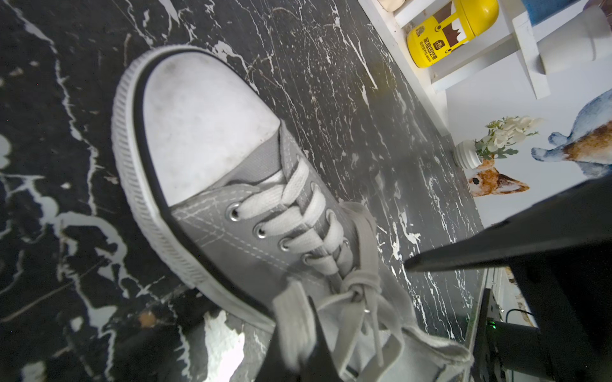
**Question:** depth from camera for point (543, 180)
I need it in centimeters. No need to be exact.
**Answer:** Its depth is about 49cm.

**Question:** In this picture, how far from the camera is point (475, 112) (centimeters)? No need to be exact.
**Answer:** Estimated at 51cm.

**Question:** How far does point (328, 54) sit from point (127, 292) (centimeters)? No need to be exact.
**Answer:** I get 26cm.

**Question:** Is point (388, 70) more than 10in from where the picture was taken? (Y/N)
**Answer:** Y.

